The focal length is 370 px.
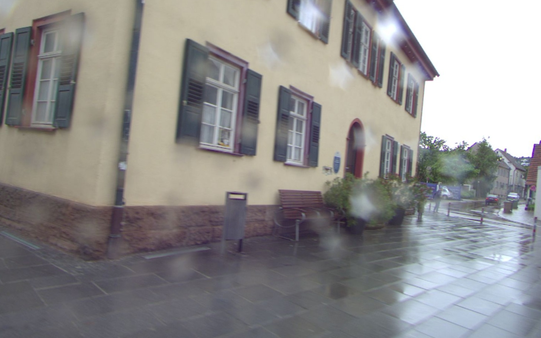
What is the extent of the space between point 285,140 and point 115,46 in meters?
4.13

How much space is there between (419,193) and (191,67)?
9.24 m

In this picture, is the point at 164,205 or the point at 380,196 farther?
the point at 380,196

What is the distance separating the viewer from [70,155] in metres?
4.87

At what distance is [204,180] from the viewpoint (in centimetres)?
603

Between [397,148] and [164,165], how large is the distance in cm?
1210

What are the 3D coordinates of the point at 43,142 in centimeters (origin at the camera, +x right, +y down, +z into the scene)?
(-331, -37, 532)

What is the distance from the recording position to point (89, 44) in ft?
16.0

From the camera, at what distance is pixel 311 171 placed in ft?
30.0

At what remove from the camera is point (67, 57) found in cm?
501

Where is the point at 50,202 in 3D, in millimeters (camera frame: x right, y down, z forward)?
(-2957, 430, 4915)

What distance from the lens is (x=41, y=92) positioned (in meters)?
5.84

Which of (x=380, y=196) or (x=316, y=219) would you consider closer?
(x=316, y=219)

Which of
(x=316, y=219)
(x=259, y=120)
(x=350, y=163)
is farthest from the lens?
(x=350, y=163)

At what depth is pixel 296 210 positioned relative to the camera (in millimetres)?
7387

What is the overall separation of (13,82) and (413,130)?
1586cm

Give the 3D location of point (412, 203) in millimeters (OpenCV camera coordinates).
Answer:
(4873, 1131, 12573)

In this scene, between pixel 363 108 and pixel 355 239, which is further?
pixel 363 108

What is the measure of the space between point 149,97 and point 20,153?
2.39 metres

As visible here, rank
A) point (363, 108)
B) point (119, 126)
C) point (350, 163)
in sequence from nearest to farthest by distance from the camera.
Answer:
point (119, 126) < point (363, 108) < point (350, 163)

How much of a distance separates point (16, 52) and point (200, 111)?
3170 millimetres

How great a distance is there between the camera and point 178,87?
5507 millimetres

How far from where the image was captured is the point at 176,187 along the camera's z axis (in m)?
5.57
